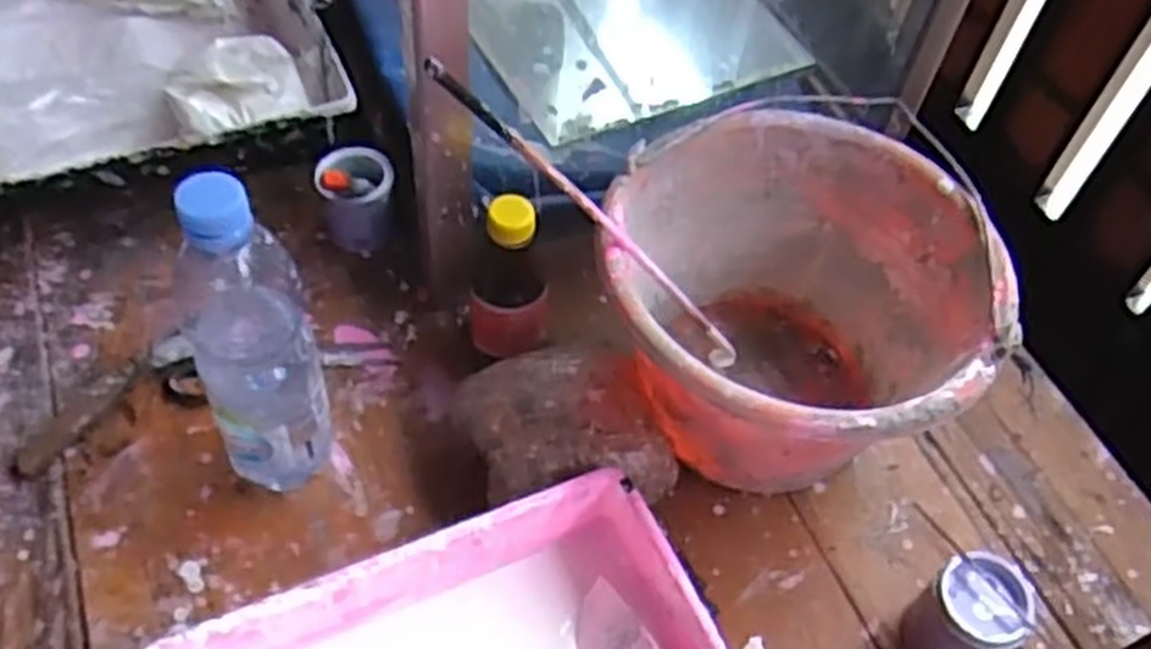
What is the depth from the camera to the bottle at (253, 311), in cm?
55.3
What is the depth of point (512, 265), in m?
0.643
